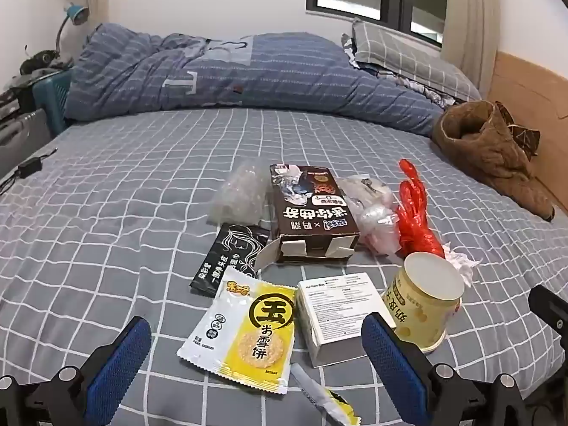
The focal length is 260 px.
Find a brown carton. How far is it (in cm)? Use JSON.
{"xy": [311, 215], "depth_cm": 28.8}
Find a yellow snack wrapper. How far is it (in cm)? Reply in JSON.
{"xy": [245, 335], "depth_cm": 21.5}
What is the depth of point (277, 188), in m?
0.325
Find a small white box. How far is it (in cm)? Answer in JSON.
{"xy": [338, 315], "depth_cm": 19.6}
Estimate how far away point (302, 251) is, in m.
0.280
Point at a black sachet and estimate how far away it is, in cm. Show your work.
Pixel: (228, 258)
Edges: (210, 249), (254, 274)
Size in pixels = √((254 - 210)² + (274 - 249)²) = 51 px
Physical size ≈ 5.8 cm
Distance = focal length × physical size / size in pixels = 260 × 5.8 / 51 = 29.6 cm
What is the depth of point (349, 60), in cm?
73.5
